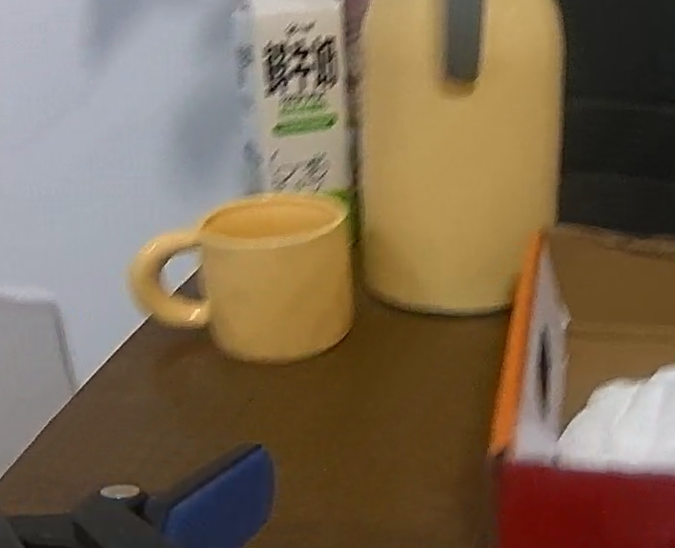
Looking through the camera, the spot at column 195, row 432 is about 15 inches away.
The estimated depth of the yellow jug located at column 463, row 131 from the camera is 17 inches.
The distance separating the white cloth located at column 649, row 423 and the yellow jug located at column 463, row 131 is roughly 8 inches.
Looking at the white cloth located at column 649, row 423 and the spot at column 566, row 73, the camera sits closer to the white cloth located at column 649, row 423.
